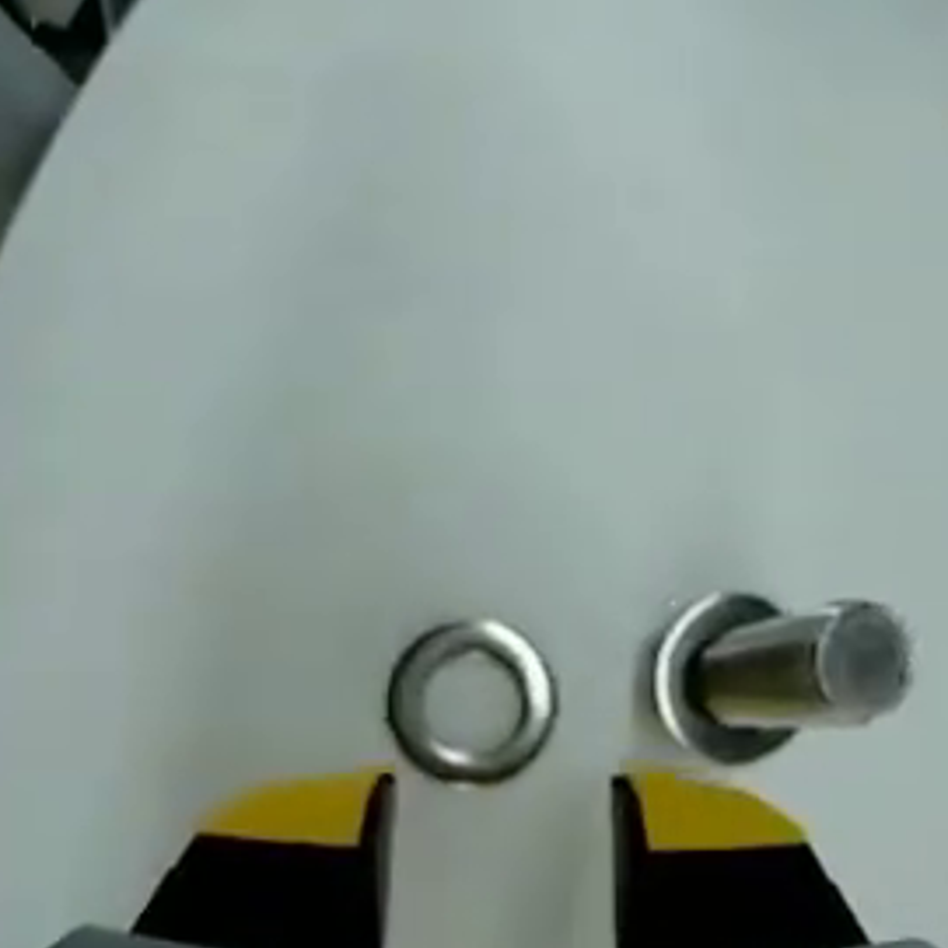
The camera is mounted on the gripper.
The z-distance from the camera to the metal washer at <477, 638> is 15cm.
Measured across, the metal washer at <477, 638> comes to 3cm.
